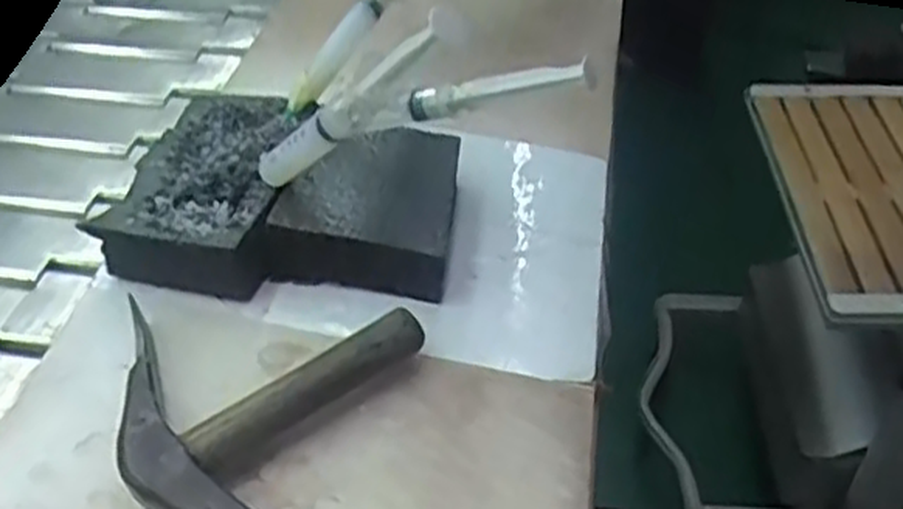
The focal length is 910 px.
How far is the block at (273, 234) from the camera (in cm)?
47.0
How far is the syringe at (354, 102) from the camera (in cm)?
38.4
